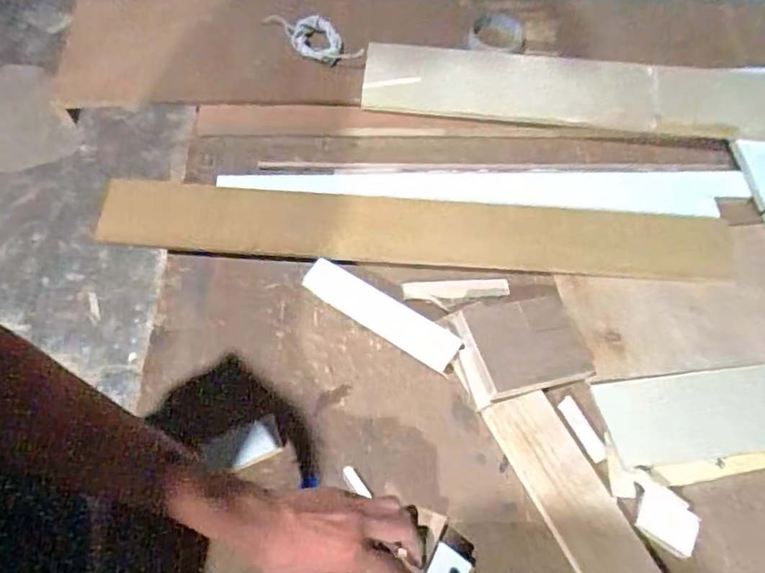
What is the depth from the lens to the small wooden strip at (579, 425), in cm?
63.3
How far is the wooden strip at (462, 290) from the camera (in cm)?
71.0
